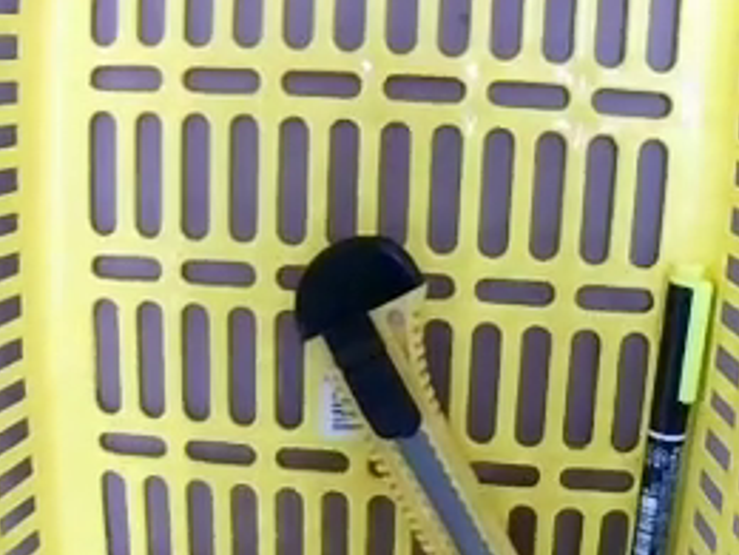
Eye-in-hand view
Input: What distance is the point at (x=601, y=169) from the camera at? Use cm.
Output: 27.2 centimeters from the camera.
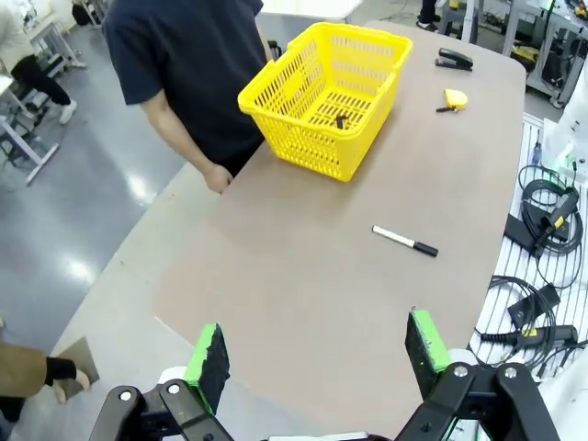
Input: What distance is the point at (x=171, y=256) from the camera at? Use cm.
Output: 174.1 centimeters from the camera.
